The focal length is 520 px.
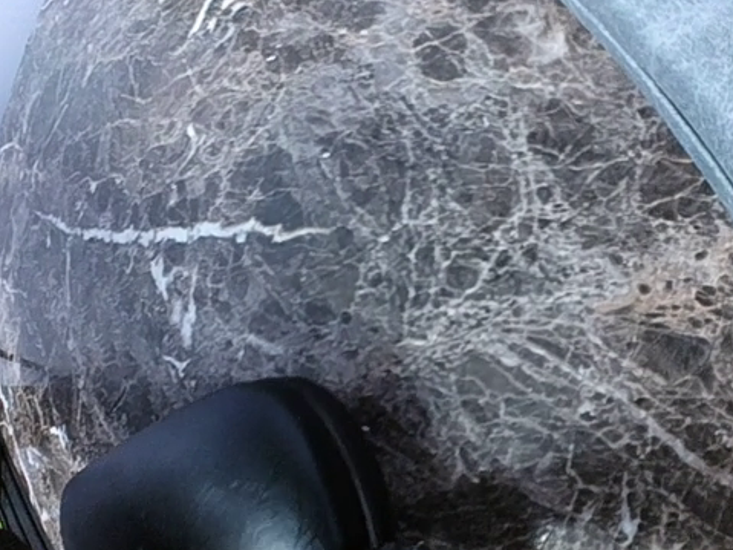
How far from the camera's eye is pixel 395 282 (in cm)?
12.3

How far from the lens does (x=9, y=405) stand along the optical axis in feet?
1.054

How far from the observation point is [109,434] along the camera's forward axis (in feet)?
0.684

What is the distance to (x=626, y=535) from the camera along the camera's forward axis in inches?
3.26

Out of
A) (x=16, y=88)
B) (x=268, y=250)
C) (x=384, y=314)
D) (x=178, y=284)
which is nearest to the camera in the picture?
(x=384, y=314)

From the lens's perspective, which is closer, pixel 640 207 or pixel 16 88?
pixel 640 207

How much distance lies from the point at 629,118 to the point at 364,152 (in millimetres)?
67

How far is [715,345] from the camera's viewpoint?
3.10 inches

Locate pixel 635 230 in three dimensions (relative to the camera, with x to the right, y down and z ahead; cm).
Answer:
(5.1, -0.9, 9.1)

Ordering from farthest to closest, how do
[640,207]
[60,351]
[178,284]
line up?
[60,351] → [178,284] → [640,207]

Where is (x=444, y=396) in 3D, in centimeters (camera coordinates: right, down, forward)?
(1.7, 2.6, 11.1)

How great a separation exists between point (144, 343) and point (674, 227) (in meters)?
0.183

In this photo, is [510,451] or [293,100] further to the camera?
[293,100]

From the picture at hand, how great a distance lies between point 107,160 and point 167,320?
0.357 feet

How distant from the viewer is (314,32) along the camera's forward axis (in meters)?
0.154

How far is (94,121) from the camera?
262mm

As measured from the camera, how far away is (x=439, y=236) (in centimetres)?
11.8

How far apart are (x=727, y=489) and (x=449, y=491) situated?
5.9 centimetres

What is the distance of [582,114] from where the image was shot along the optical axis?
0.099 m

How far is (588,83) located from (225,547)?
127 mm

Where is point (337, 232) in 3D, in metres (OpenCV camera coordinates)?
(-0.008, -0.011, 0.136)

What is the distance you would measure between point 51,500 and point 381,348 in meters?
0.264

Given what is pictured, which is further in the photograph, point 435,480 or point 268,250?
point 268,250
